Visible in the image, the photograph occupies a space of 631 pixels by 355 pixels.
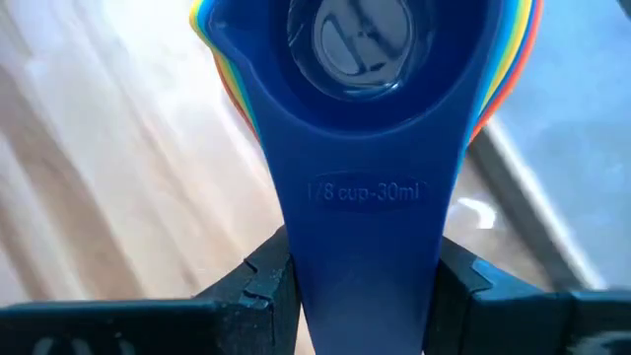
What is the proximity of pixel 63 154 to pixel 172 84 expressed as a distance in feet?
0.386

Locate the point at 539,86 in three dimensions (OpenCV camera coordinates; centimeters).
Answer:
(21.2, -8.9, 30.7)

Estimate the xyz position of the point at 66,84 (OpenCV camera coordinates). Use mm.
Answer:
(-240, -89, 299)

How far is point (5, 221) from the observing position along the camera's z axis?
0.934 feet

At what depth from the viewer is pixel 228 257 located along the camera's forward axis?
0.289 m

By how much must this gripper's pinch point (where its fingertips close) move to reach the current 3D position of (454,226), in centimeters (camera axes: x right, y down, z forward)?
(11.3, 2.6, 18.8)

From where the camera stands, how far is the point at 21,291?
11.00 inches

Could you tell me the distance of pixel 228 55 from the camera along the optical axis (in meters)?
0.068

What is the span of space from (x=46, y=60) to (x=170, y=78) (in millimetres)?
117

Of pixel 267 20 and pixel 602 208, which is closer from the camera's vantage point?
pixel 267 20

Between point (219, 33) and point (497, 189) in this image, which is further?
point (497, 189)

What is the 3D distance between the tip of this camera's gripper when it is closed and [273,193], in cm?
19.5

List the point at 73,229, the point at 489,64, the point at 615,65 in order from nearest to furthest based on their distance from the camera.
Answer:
the point at 489,64, the point at 73,229, the point at 615,65

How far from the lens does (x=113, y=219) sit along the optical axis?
288 millimetres

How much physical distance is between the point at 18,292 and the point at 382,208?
361 mm

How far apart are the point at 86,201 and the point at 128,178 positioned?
43 mm

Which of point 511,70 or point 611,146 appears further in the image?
point 611,146

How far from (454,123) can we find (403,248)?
3.0cm

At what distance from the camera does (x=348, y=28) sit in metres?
0.071

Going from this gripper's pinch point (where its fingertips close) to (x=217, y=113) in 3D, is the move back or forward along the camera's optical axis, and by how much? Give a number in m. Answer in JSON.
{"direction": "forward", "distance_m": 0.192}

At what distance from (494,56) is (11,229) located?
0.389 m

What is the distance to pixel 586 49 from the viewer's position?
312mm

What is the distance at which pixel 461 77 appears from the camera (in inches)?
2.41

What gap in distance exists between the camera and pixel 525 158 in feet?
0.977

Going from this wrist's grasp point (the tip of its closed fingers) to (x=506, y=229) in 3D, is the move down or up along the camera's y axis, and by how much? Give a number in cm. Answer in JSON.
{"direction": "down", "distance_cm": 2.9}

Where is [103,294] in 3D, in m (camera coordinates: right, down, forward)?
(-0.194, 0.103, 0.282)

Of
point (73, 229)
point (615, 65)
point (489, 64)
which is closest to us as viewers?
point (489, 64)
